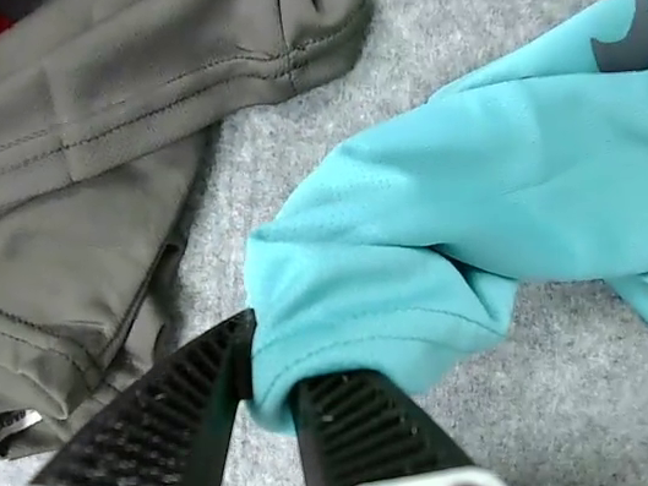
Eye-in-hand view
For the spot at pixel (39, 381) versus the spot at pixel (592, 409), the deeper object is the spot at pixel (592, 409).
The estimated depth of the spot at pixel (262, 54) from the camera is 187 mm.
Ranking the spot at pixel (440, 278) and the spot at pixel (52, 44) by depth, the farther comes out as the spot at pixel (52, 44).
The spot at pixel (575, 389) lies at a distance from the spot at pixel (262, 54) of about 162 mm.
Looking through the camera, the spot at pixel (538, 460) is about 211 mm away.
